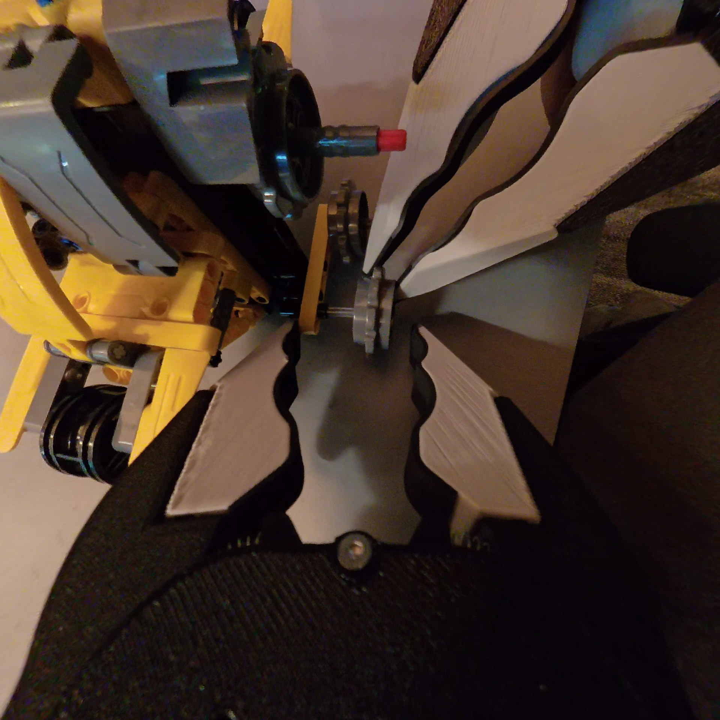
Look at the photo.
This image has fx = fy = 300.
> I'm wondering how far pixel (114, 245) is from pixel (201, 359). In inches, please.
roughly 1.4 in
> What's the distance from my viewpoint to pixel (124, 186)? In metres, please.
roughly 0.079 m
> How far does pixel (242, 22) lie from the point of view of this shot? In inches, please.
roughly 2.5 in
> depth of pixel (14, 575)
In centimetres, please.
roughly 15.3 cm
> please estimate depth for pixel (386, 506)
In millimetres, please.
roughly 137 mm
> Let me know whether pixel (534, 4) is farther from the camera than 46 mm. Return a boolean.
true
